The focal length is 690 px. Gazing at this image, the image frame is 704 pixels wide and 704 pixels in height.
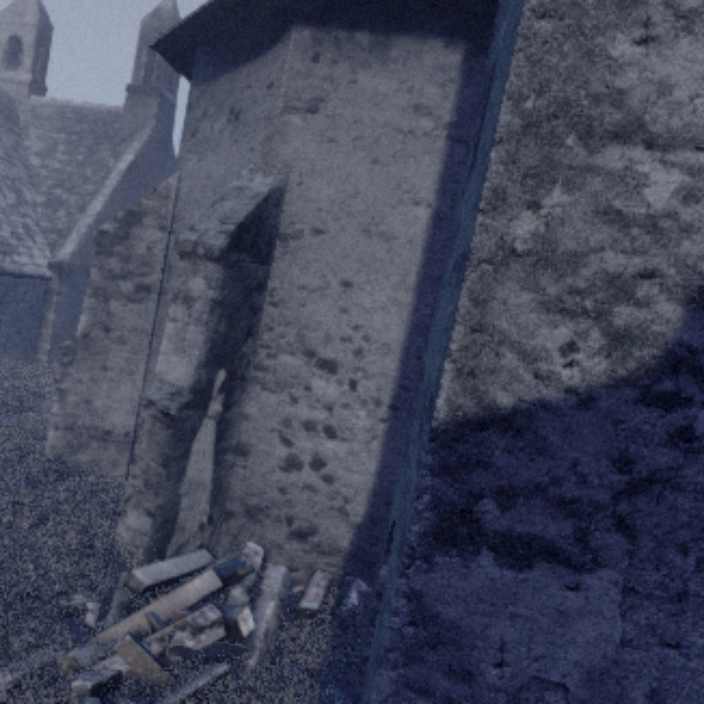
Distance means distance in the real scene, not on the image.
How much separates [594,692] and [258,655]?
3.34 metres

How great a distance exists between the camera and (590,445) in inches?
164

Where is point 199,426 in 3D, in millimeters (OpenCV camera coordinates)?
(-1814, 868, 7899)

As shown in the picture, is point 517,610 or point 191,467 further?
point 191,467

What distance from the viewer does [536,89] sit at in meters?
4.11

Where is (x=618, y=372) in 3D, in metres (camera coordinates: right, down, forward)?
(1.41, 0.11, 4.15)

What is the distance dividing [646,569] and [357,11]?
22.1ft

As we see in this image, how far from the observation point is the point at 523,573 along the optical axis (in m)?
4.22

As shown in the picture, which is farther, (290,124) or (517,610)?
(290,124)

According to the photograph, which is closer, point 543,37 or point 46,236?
point 543,37

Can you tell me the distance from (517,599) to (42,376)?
1497 cm

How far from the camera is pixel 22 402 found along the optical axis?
13802 mm

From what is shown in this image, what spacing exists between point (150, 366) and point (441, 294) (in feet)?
20.3

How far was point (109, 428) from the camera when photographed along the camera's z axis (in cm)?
1083

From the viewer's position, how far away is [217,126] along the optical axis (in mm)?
9816

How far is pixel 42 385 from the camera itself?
16.2 m

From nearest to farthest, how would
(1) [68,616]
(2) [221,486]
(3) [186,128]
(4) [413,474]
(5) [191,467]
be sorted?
(4) [413,474], (1) [68,616], (5) [191,467], (2) [221,486], (3) [186,128]

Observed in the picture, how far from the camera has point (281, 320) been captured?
27.9ft

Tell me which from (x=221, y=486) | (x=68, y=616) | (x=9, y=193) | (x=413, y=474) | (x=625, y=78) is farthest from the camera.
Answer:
(x=9, y=193)

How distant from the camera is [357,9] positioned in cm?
821

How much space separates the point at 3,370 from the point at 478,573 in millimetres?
15535

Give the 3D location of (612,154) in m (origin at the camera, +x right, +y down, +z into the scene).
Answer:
(1.37, -1.08, 4.10)

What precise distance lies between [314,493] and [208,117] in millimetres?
5733
